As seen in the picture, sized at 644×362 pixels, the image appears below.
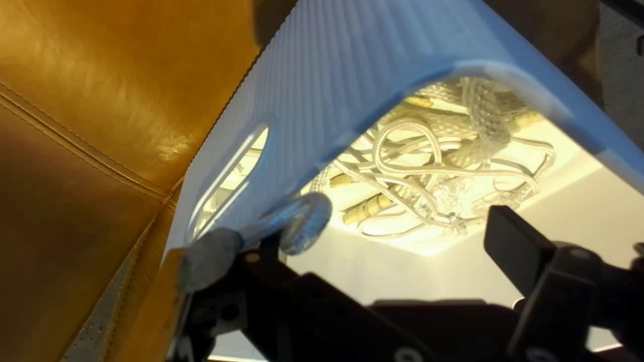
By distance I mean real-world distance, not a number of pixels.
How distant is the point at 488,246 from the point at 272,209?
3.84 inches

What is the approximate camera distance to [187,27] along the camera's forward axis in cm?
26.2

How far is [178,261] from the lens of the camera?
0.11 m

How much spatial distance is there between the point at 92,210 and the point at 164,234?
0.208 feet

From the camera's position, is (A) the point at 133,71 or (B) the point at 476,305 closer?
(B) the point at 476,305

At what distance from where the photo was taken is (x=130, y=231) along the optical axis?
1.040 feet

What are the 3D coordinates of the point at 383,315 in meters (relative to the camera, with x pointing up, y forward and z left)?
(-0.030, 0.083, -0.014)

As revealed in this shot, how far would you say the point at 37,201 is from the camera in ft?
0.92

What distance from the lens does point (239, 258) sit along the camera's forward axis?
0.373ft

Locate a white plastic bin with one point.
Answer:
[322, 90]

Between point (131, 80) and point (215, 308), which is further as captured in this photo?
point (131, 80)

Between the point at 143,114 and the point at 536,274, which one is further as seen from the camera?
the point at 143,114

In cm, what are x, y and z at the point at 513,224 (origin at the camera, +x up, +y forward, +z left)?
(-1.7, 13.9, -7.3)

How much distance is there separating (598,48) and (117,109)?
39.9 cm

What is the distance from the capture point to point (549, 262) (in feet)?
0.39

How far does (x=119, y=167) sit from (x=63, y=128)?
0.164 feet

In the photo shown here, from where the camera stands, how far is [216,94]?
0.979 ft

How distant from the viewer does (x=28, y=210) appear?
0.27 m
